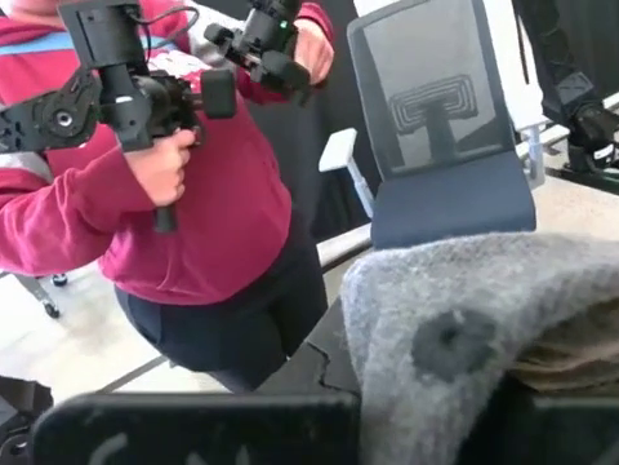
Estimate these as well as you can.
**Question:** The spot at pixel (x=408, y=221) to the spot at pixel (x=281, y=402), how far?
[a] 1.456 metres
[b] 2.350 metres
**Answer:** a

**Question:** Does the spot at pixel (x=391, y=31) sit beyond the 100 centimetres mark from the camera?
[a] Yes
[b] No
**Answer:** a

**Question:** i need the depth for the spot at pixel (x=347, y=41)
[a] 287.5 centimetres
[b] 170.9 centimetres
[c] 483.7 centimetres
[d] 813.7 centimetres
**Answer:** b

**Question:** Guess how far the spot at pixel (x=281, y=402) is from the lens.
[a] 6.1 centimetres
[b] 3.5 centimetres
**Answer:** b

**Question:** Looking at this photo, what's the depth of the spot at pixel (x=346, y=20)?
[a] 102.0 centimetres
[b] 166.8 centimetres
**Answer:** b

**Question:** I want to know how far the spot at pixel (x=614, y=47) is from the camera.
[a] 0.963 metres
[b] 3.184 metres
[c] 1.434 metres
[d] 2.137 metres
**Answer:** d

